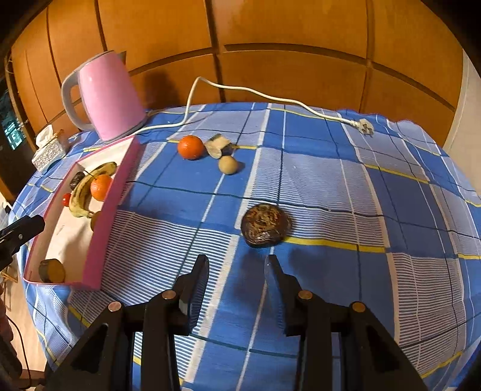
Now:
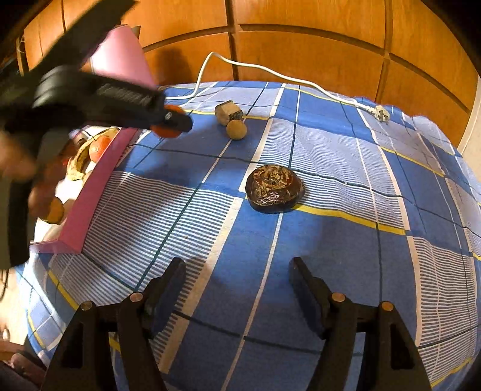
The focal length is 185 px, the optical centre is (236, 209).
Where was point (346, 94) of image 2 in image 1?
[331, 107]
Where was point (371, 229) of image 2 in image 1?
[352, 252]
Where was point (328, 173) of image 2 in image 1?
[313, 202]
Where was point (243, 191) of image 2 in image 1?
[238, 228]
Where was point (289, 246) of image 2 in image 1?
hidden
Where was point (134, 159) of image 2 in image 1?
[136, 197]
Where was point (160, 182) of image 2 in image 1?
[164, 222]
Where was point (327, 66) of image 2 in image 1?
[311, 81]
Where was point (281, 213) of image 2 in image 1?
[272, 247]
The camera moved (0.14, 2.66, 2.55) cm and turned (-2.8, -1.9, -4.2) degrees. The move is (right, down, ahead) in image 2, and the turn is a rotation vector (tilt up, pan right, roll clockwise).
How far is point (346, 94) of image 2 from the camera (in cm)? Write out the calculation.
Same point in image 1: (331, 107)
Lens distortion: too large to triangulate
Estimated depth ≈ 33.7 cm
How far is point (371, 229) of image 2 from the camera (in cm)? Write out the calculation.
Same point in image 1: (352, 252)
Lens distortion: too large to triangulate
Estimated depth ≈ 12.9 cm
